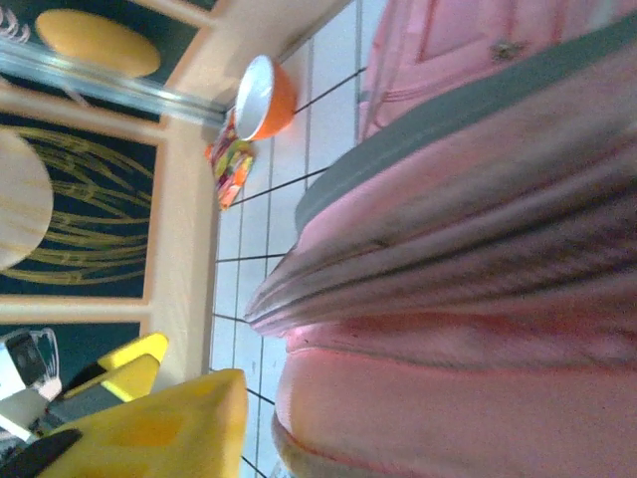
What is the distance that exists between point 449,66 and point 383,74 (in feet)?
0.21

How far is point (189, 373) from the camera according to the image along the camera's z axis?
788 millimetres

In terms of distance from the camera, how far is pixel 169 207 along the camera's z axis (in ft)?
2.60

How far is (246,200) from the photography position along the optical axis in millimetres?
664

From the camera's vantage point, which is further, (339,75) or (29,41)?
(29,41)

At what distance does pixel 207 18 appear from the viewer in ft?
1.86

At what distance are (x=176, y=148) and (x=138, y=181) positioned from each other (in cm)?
10.5

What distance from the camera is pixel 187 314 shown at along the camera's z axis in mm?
795

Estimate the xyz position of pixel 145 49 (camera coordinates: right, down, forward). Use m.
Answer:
(-0.289, -0.324, 0.652)

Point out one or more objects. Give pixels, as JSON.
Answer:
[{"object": "pink fabric", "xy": [468, 329]}]

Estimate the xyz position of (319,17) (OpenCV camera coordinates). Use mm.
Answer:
(2, -305, 527)

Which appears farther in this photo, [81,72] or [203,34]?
[81,72]

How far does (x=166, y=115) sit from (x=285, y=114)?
385 millimetres

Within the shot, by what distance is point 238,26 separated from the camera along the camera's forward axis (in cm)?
57.8

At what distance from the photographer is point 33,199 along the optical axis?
2.185 feet

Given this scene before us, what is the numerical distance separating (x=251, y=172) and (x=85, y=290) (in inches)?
14.53

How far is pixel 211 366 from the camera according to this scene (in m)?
0.72

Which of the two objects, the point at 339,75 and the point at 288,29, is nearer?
the point at 339,75
